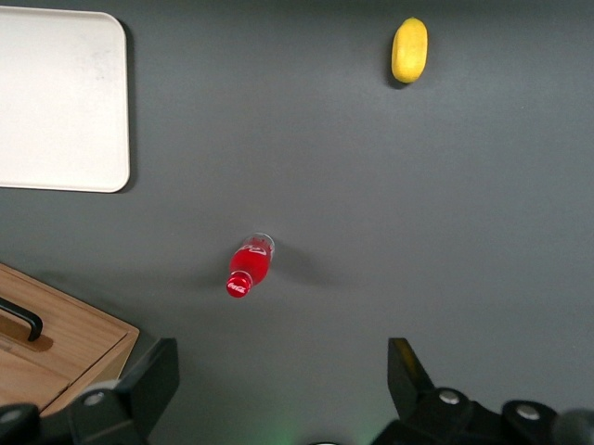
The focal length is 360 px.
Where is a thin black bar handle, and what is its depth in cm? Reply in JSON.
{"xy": [11, 308], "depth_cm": 50.3}
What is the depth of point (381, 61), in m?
0.546
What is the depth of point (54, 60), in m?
0.547
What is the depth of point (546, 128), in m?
0.566
